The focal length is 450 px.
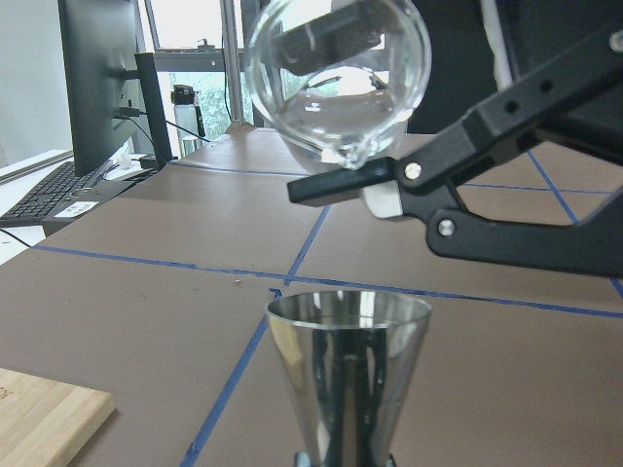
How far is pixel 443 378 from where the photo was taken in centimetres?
41.7

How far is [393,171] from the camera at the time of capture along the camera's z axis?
0.137 meters

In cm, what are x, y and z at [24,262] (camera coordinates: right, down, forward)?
(-40.1, 3.7, 63.0)

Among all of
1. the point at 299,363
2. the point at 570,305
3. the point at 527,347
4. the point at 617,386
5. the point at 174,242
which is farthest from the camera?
the point at 174,242

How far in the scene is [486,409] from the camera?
0.385 metres

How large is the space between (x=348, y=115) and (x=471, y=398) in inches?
13.46

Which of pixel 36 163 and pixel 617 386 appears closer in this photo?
pixel 617 386

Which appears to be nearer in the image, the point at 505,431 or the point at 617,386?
the point at 505,431

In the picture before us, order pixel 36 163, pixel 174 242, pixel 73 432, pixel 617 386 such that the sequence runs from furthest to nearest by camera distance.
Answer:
1. pixel 36 163
2. pixel 174 242
3. pixel 617 386
4. pixel 73 432

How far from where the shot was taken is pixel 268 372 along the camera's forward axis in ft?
1.412

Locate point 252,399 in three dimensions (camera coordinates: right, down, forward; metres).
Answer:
(-0.052, 0.144, 0.399)

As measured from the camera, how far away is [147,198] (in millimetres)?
843

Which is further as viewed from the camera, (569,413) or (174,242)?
(174,242)

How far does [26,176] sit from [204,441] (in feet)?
4.009

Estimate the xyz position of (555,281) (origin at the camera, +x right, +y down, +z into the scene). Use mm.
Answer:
(303, 57, 563)

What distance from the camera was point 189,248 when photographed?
2.164 feet

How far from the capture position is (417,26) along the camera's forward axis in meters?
0.124

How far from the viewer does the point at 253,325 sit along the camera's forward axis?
0.494 metres

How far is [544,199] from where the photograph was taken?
31.63 inches

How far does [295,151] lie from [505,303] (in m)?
0.454

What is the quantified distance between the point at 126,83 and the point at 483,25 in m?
1.090

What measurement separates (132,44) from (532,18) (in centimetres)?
119.0

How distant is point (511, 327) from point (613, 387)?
10.6 centimetres
